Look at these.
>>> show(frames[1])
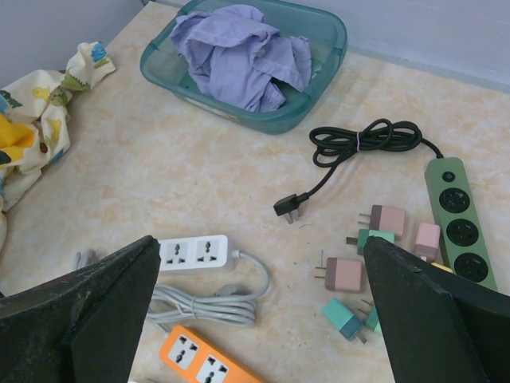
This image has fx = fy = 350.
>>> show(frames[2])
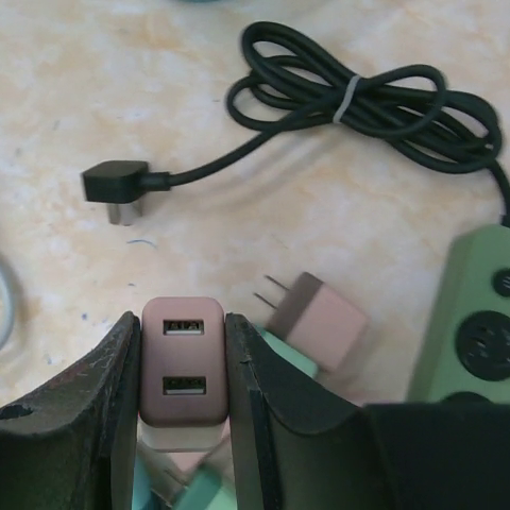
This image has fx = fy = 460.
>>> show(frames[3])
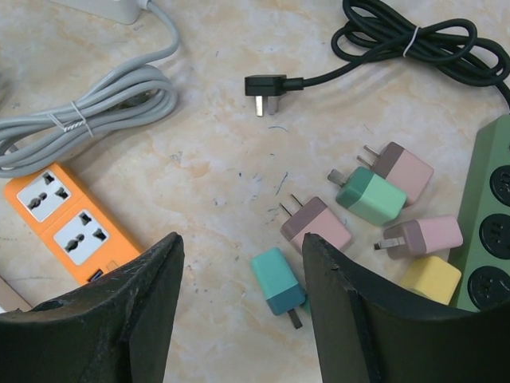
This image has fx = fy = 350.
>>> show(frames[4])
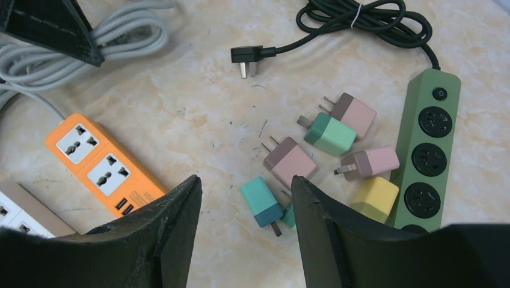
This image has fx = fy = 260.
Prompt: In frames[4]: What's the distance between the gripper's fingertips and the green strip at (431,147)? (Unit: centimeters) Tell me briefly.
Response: roughly 23.3 cm

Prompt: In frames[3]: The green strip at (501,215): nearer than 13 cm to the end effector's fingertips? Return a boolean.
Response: false

